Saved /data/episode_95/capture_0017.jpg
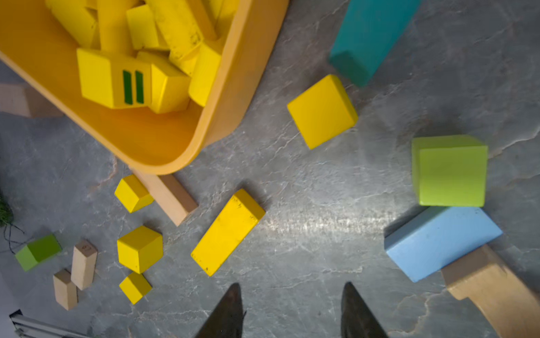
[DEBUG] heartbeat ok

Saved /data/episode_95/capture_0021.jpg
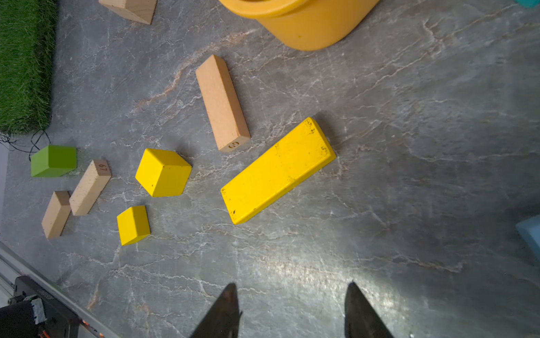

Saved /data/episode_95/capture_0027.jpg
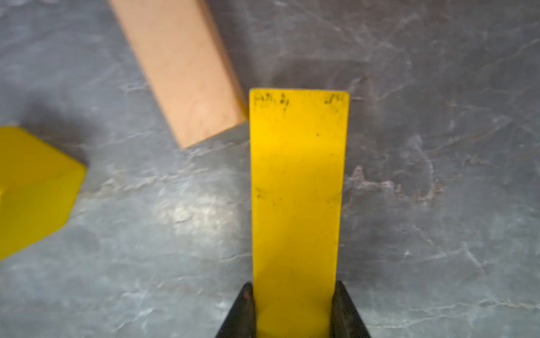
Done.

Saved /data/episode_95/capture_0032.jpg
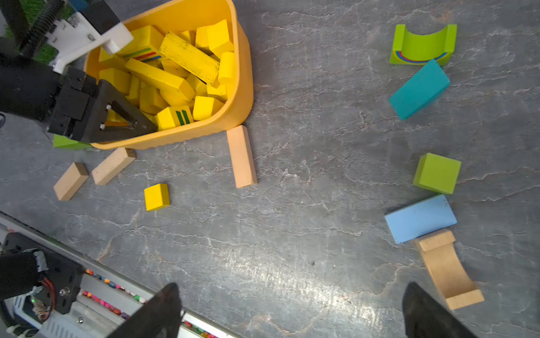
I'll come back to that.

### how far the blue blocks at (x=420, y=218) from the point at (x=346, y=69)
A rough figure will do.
Roughly 0.18 m

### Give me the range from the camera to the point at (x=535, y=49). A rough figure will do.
Roughly 0.21 m

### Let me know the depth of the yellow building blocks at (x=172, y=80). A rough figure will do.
Roughly 0.31 m

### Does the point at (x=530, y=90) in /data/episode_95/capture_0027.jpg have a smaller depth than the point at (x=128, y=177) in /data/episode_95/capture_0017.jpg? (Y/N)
Y

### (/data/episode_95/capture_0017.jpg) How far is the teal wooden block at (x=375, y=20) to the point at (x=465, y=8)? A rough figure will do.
Roughly 0.05 m

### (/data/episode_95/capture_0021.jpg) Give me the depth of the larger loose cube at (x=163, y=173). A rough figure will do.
Roughly 0.21 m

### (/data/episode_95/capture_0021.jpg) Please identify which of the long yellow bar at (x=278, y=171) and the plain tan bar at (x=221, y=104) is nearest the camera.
The long yellow bar

